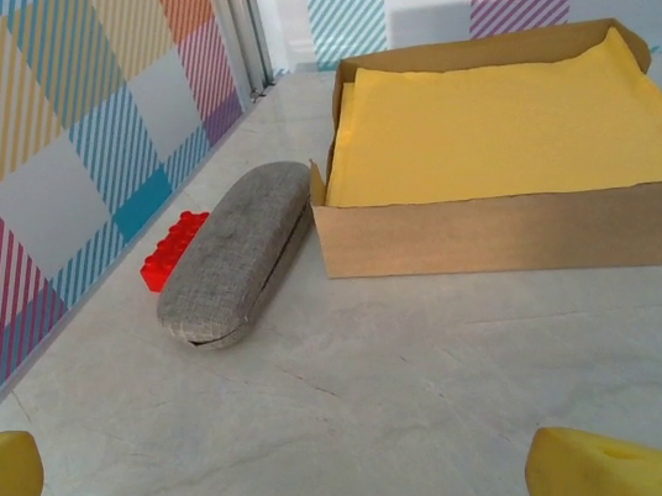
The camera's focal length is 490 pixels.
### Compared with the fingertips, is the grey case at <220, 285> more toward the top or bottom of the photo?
top

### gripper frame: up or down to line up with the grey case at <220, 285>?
down

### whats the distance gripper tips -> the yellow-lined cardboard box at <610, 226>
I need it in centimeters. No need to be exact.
23cm

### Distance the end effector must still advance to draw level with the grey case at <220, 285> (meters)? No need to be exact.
0.18m

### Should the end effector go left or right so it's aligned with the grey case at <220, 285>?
left

